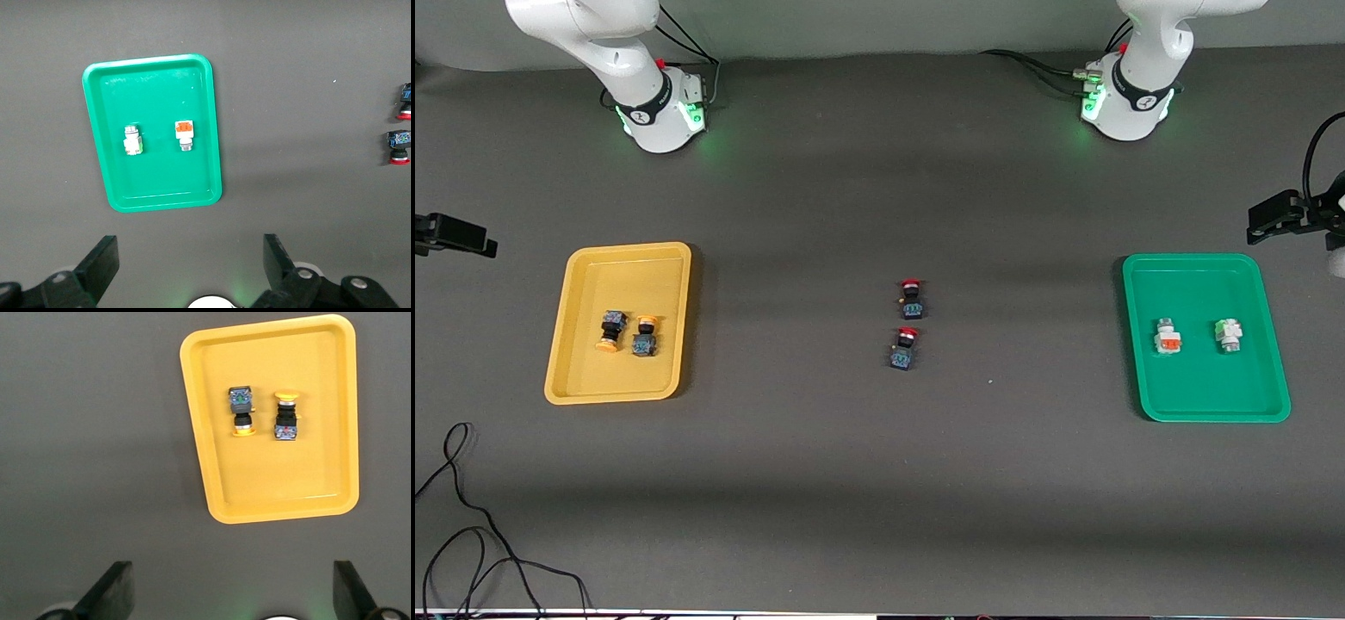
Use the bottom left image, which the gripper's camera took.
Input: Determine whether the yellow tray at (264, 490) is narrower than 200mm. Answer yes or no.
Output: no
Input: At what distance from the camera does the yellow tray at (264, 490) appear?
Output: roughly 624mm
